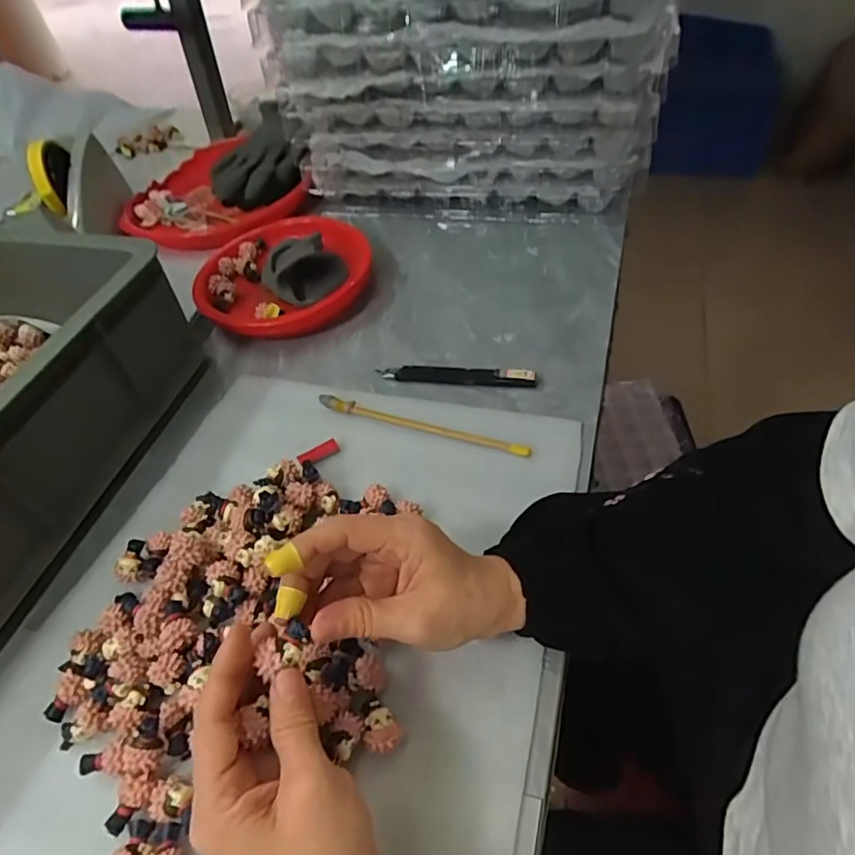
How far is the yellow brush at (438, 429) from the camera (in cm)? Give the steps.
Edge pixels: (319, 399), (531, 455)
True size across the line of sight ≈ 17.7 cm
Size in pixels = √((531 - 319)² + (455 - 399)²) = 219 px
Focal length ≈ 550 px
Depth = focal length × true size / size in pixels = 550 × 17.7 / 219 = 44.5 cm
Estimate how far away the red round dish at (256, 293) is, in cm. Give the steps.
Edge pixels: (197, 310), (371, 249)
True size across the line of sight ≈ 19.1 cm
Size in pixels = √((371 - 197)² + (310 - 249)²) = 184 px
Depth = focal length × true size / size in pixels = 550 × 19.1 / 184 = 57.1 cm
